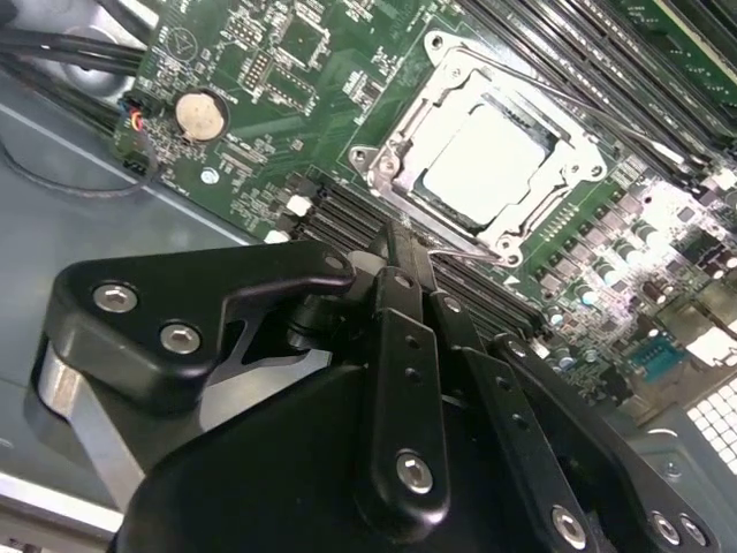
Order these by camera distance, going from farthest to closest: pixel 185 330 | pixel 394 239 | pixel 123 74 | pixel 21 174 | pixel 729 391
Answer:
1. pixel 729 391
2. pixel 123 74
3. pixel 21 174
4. pixel 394 239
5. pixel 185 330

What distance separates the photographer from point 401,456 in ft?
0.212

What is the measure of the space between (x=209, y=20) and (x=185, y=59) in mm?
19

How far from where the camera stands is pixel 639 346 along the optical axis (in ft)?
0.874

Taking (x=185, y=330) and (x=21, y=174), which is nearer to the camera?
(x=185, y=330)

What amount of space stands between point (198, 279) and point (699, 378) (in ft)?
0.880

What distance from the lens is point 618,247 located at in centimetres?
23.4

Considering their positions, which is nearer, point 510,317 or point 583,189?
point 583,189

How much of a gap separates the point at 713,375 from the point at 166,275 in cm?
27.4

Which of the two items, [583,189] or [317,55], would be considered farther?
[583,189]

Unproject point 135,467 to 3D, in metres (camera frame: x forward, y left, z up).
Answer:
(0.062, 0.032, -0.027)

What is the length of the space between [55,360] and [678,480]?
0.256 m

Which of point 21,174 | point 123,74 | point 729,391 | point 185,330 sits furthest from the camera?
point 729,391

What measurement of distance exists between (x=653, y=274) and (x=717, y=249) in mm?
31

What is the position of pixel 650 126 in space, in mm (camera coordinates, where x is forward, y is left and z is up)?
(199, -125, 65)

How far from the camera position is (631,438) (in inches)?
9.56

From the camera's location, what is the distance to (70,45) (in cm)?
19.4

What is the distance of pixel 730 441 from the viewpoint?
0.217m

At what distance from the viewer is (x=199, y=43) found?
0.187 meters

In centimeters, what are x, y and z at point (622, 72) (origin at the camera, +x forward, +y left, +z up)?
(18.9, -10.7, 8.5)

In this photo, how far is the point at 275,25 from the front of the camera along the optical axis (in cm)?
18.3

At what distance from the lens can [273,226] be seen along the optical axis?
22.8cm

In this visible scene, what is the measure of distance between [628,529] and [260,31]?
0.199m
